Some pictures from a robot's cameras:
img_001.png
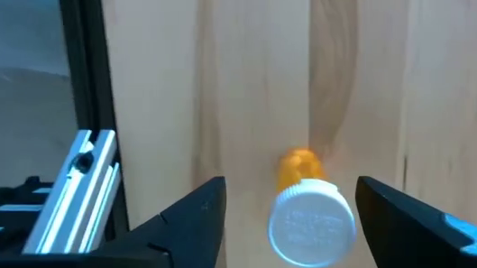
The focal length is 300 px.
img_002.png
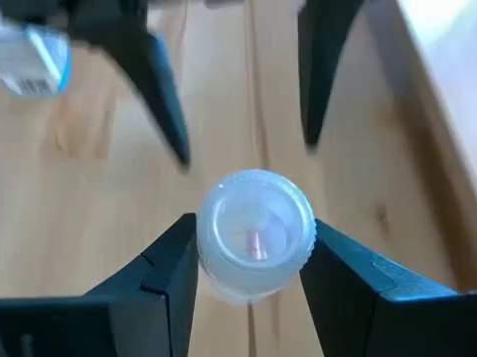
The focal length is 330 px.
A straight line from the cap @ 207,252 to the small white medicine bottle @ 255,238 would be 1.3 centimetres long.
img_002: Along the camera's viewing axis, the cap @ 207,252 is 8.5 centimetres out.
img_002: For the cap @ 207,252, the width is 3.3 centimetres.
